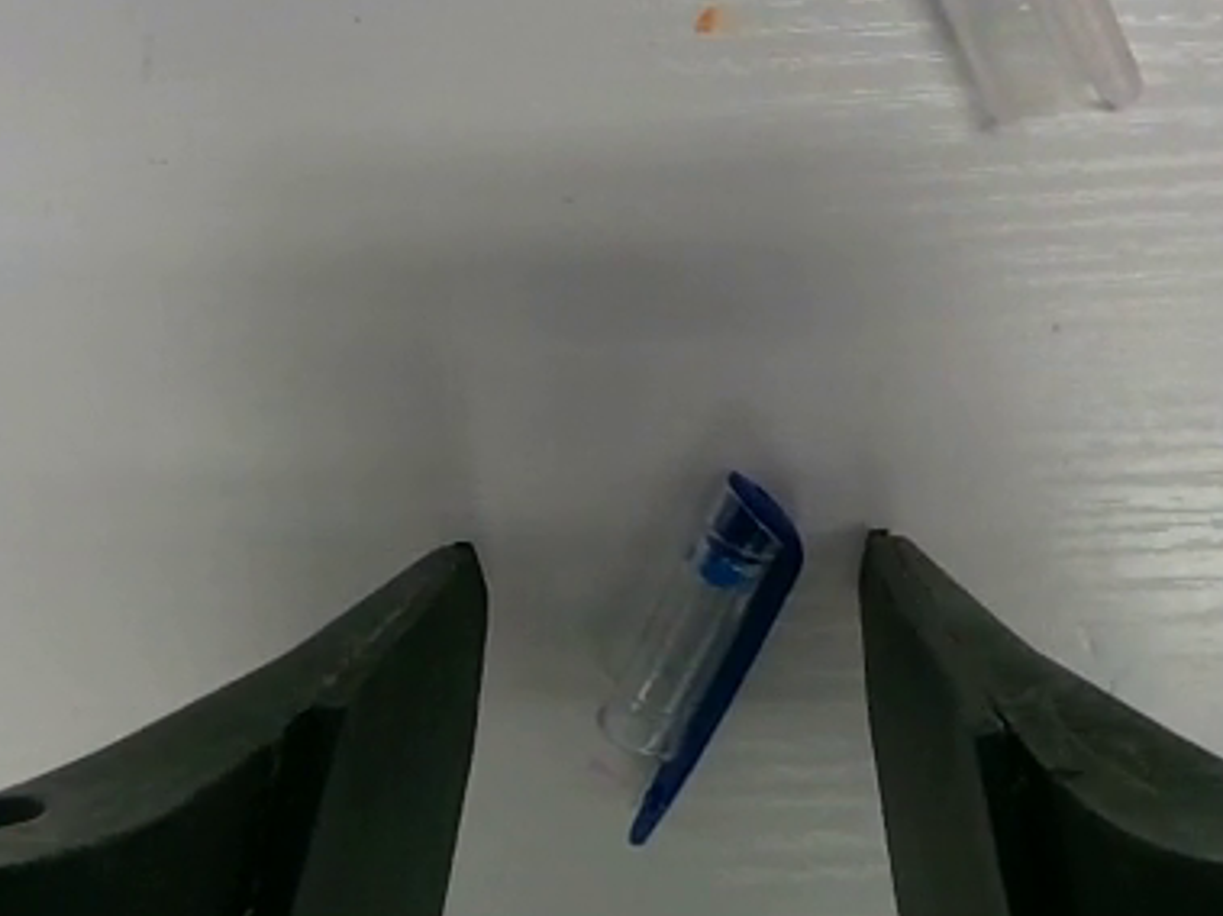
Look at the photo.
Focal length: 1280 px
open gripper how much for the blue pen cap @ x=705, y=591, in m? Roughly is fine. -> The blue pen cap @ x=705, y=591: about 0.01 metres.
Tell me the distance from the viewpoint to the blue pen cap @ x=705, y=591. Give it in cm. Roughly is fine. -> The camera is 15 centimetres from the blue pen cap @ x=705, y=591.
